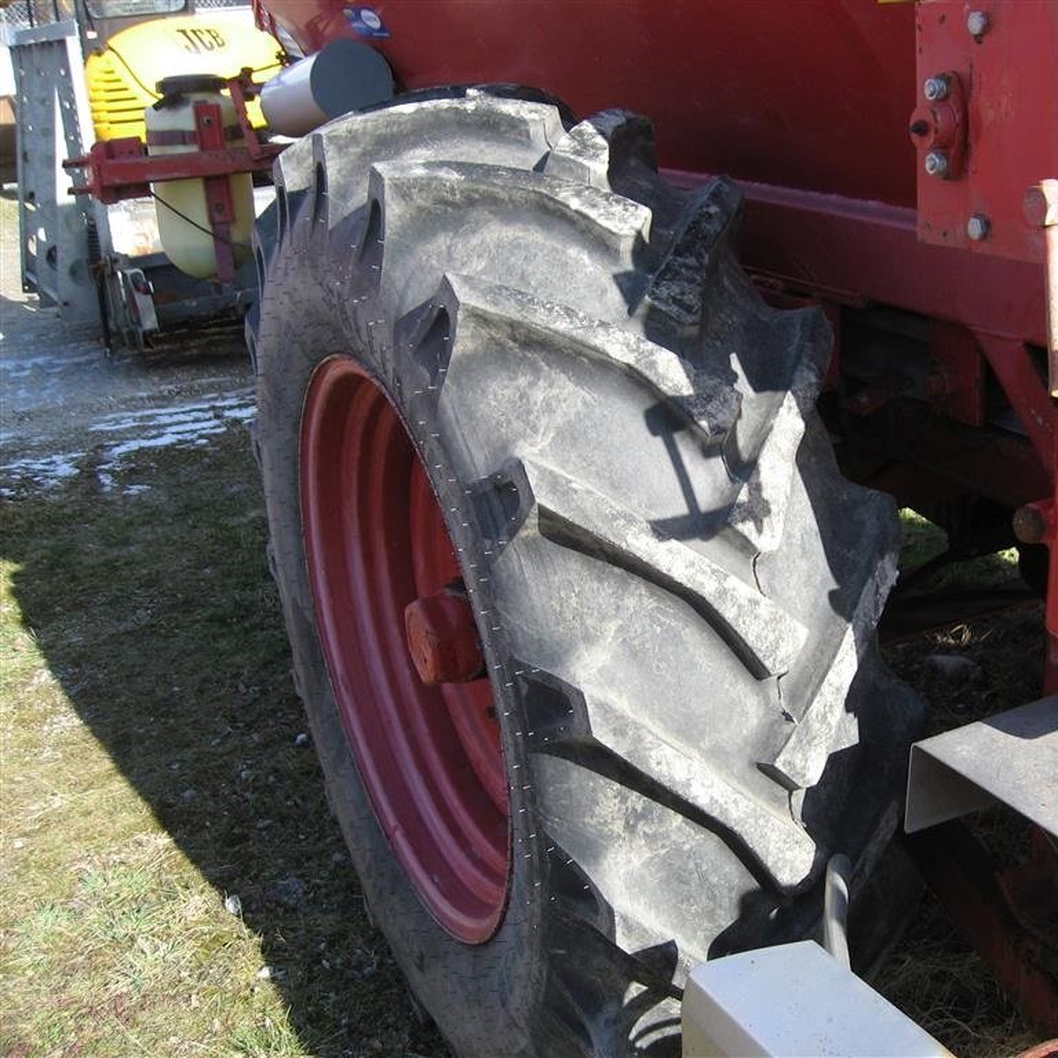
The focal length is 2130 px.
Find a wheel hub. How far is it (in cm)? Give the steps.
Pixel: (402, 649)
Endpoints: (331, 361), (478, 941)
Apparent size = √((478 - 331)² + (941 - 361)²) = 598 px
Real size ≈ 74.4 cm
Distance from the camera = focal length · real size / apparent size = 2130 · 74.4 / 598 = 265.0 cm
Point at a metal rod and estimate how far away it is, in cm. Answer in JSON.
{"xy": [1055, 312], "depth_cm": 165.0}
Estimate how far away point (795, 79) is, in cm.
221.9
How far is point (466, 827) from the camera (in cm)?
259.1
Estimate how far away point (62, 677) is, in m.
3.407
